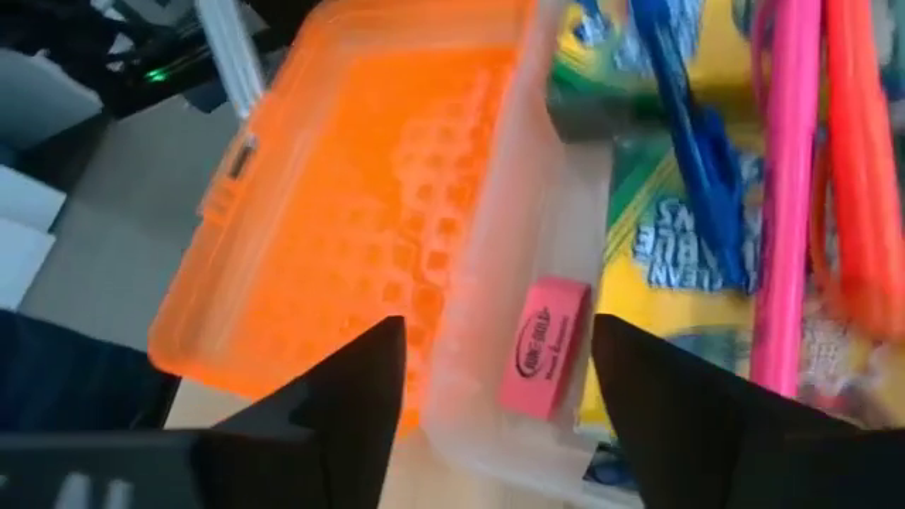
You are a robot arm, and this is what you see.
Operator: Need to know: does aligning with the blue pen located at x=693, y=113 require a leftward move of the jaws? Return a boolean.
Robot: false
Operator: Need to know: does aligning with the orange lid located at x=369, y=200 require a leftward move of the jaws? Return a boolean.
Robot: true
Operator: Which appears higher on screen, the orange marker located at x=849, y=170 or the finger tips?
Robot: The orange marker located at x=849, y=170.
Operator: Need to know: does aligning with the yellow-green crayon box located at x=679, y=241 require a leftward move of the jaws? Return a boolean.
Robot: false
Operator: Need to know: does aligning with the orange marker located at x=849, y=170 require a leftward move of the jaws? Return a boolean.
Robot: false
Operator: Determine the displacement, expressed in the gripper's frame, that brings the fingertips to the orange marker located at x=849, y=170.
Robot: Right: 8.2 cm, then up: 3.6 cm, then forward: 1.3 cm.
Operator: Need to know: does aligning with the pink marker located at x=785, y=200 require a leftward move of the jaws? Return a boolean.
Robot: false
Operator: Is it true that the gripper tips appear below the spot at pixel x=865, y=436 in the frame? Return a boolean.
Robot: False.
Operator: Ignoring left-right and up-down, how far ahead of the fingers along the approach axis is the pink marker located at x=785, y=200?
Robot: Approx. 1.5 cm.
